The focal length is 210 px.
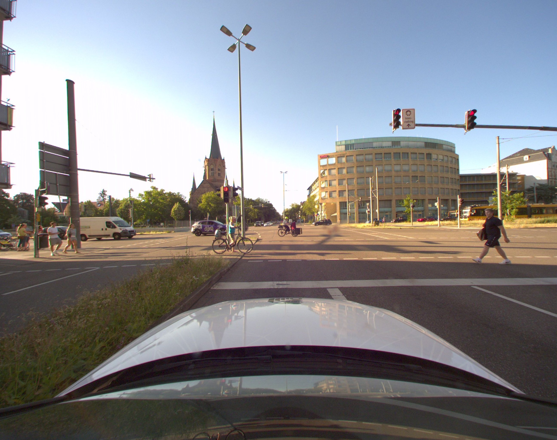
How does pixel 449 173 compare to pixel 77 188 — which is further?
pixel 449 173

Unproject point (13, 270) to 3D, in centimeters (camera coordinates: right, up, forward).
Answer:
(-1041, -198, 806)

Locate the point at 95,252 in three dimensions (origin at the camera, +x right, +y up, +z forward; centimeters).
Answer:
(-1110, -201, 1236)

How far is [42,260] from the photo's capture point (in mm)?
10117

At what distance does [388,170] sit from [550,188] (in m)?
56.4

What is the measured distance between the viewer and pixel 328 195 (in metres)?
66.1

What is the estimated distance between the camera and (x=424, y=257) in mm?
7671

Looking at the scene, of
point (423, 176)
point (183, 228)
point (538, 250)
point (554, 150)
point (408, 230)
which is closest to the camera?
point (538, 250)

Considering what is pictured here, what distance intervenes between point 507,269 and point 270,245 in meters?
9.13

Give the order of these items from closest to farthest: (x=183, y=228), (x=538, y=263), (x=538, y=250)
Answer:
(x=538, y=263) → (x=538, y=250) → (x=183, y=228)

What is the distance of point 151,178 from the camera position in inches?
878

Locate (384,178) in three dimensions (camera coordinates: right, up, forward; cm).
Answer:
(3054, 1187, 6251)

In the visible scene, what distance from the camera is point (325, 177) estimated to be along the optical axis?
2617 inches

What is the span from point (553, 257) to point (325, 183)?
6104 cm

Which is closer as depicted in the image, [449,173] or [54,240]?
[54,240]

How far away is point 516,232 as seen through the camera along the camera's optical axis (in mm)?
16559

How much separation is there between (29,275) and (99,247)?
9.22 metres

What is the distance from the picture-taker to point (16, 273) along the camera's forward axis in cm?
741

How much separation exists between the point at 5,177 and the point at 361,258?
1677cm

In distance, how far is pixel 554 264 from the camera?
6306 mm

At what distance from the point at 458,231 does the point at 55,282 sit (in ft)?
80.2

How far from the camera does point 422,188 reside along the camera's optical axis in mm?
63515

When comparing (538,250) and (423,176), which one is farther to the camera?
(423,176)
